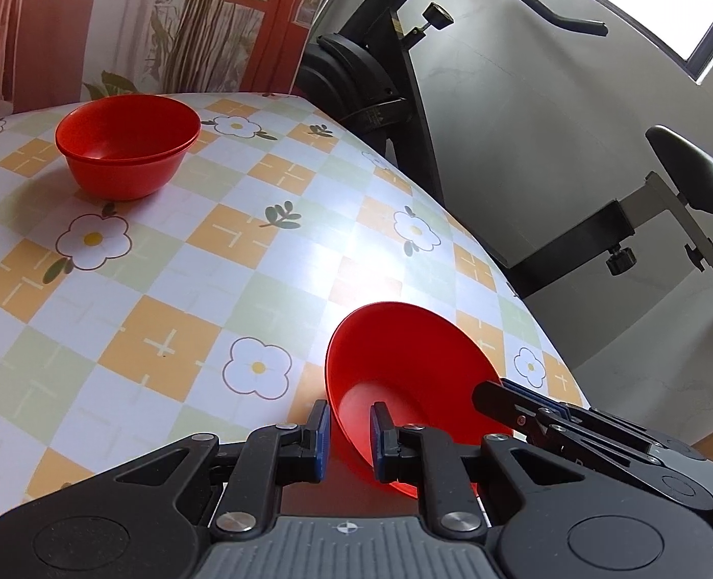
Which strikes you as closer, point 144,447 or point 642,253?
point 144,447

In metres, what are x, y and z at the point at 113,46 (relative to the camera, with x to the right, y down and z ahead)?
(-0.349, -0.367, 0.389)

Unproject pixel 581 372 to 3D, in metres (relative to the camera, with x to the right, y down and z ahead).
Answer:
(0.601, 0.210, 0.873)

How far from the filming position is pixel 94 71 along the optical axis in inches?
15.60

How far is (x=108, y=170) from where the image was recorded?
0.21 metres

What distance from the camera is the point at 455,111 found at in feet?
2.90

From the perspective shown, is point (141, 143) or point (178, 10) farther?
point (178, 10)

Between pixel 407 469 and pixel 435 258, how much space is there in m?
0.30

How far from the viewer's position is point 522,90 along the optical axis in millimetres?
762

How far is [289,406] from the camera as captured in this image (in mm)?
207

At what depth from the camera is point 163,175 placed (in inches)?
9.92

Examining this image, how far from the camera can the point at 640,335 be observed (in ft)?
2.40

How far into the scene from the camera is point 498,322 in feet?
1.17

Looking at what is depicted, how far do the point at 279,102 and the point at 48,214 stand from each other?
1.204ft

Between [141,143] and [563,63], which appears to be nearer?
[141,143]

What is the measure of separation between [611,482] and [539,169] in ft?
2.99

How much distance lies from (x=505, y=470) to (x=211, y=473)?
7.0cm

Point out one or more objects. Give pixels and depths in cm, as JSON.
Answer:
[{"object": "checked flower tablecloth", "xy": [253, 259], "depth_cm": 27.1}]
